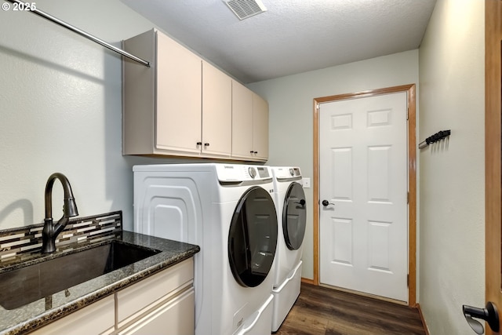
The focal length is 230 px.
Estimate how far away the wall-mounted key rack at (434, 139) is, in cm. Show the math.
Opposite edges: (418, 145), (450, 131)
Physical span ≈ 22.1 cm
Span in the image = sqrt((450 - 418)^2 + (145 - 131)^2) = 35 px
Depth = focal length * physical span / span in the image = 230 * 22.1 / 35 = 145.2 cm
